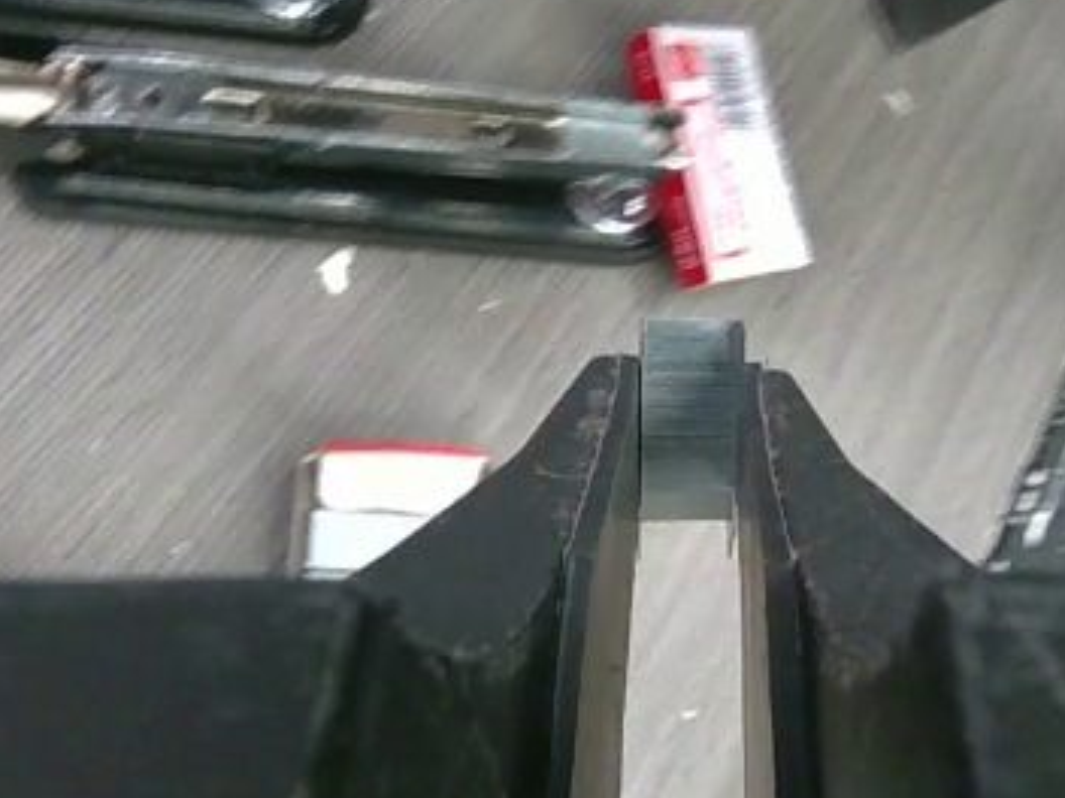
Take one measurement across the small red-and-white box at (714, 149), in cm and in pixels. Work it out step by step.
Physical size ≈ 6.7 cm
Edges: (683, 27), (746, 276)
Size in pixels = √((746 − 683)² + (276 − 27)²) = 257 px
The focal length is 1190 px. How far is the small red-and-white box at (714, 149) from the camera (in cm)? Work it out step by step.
Distance = focal length × physical size / size in pixels = 1190 × 6.7 / 257 = 31.0 cm
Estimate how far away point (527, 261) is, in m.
0.300
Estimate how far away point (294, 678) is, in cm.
3.3
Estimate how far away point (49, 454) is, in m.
0.239
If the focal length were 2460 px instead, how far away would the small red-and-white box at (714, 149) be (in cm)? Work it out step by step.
Distance = focal length × physical size / size in pixels = 2460 × 6.7 / 257 = 64.1 cm
